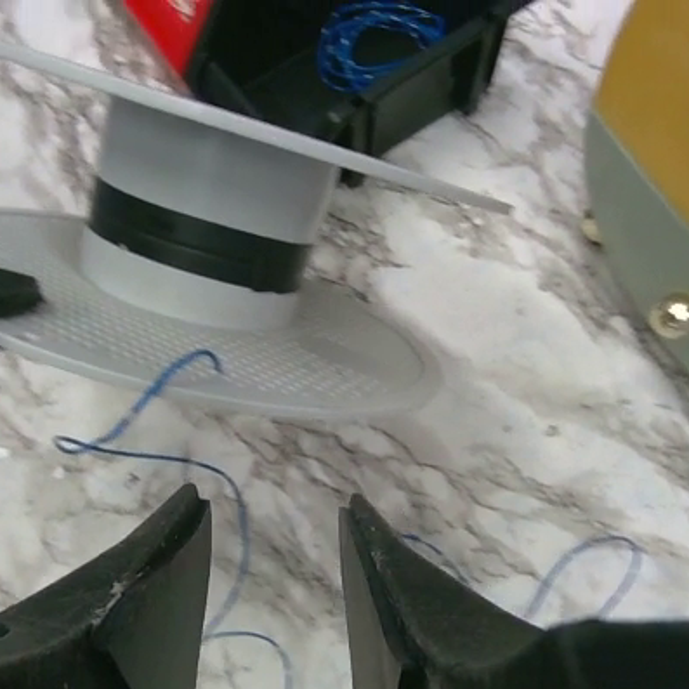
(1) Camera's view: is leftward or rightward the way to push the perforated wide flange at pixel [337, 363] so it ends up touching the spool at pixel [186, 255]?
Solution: leftward
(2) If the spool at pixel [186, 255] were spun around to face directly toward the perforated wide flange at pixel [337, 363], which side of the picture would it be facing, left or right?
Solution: right
